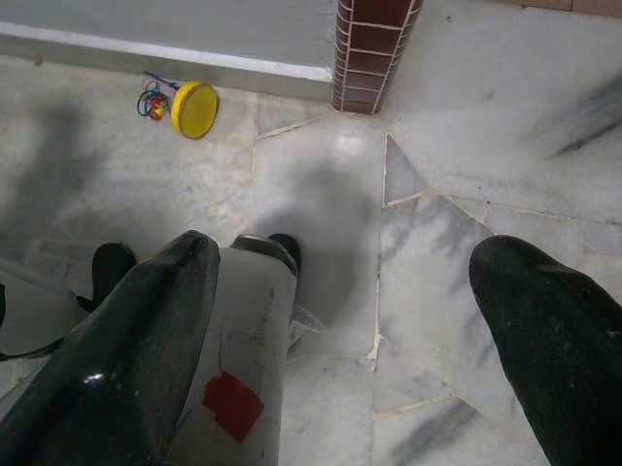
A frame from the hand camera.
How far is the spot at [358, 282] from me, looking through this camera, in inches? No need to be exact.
25 in
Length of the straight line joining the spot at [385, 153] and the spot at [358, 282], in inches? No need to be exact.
8 in
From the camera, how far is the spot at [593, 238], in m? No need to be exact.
0.62 m
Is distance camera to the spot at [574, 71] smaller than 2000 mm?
yes
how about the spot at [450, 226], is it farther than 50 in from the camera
no
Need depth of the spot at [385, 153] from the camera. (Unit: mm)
637 mm
